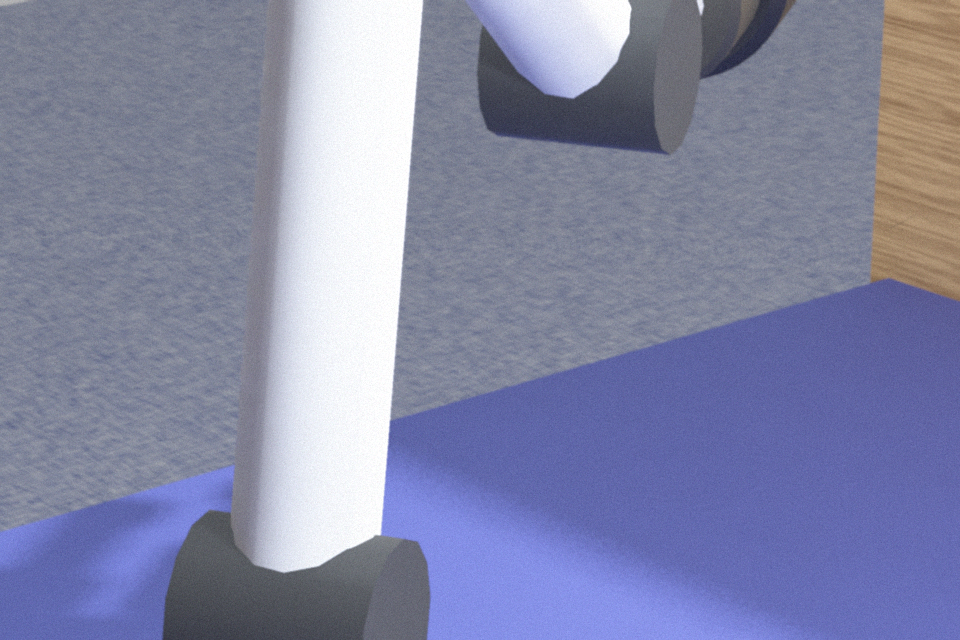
[INFO] pixel x=805, y=72 vs pixel x=723, y=506 nearer camera: pixel x=723, y=506
[INFO] depth difference (pixel x=730, y=180 farther than pixel x=222, y=456) (centimetres): 108
[INFO] pixel x=267, y=603 depth estimate (centimetres): 92
